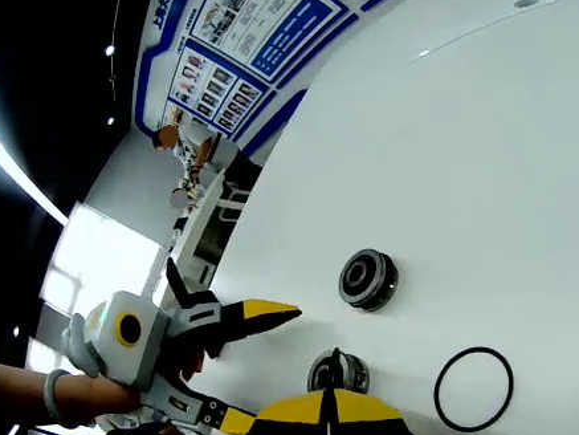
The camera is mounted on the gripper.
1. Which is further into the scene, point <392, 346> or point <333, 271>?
It would be point <333, 271>.
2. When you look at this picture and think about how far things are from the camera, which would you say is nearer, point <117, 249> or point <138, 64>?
It's point <138, 64>.
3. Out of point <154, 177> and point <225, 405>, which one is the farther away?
Point <154, 177> is further.
